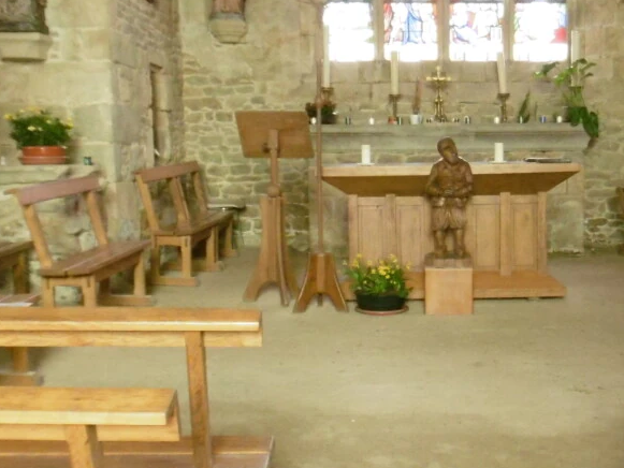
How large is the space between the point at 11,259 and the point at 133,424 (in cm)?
490

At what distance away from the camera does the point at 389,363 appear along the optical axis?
4.89 meters

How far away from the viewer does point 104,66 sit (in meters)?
7.25

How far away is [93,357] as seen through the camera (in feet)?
17.1

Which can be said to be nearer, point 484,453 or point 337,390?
point 484,453

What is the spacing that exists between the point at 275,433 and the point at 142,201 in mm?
4023

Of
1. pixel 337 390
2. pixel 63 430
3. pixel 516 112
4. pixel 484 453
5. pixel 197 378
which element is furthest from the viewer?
pixel 516 112

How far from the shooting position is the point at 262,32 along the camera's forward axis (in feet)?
31.8

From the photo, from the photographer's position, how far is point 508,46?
981 centimetres

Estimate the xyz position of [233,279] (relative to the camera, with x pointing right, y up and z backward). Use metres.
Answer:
(-0.63, -0.39, -7.67)

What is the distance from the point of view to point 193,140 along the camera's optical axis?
32.3ft

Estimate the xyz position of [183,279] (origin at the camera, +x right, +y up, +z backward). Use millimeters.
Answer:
(-996, -370, -7330)

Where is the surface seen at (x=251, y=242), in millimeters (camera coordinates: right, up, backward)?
(-623, -96, -9934)

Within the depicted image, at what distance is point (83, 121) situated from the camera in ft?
24.0

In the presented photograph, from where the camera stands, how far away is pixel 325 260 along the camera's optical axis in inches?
250

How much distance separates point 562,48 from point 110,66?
5.01 m

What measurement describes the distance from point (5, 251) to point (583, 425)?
13.1 ft

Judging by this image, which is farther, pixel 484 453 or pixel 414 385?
pixel 414 385

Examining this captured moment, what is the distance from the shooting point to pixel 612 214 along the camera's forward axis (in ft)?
31.3

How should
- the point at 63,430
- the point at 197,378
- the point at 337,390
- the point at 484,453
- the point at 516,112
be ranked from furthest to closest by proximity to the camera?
the point at 516,112, the point at 337,390, the point at 484,453, the point at 197,378, the point at 63,430

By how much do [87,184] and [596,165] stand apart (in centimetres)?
571

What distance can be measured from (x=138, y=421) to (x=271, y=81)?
27.4 feet

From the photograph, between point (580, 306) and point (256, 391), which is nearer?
point (256, 391)
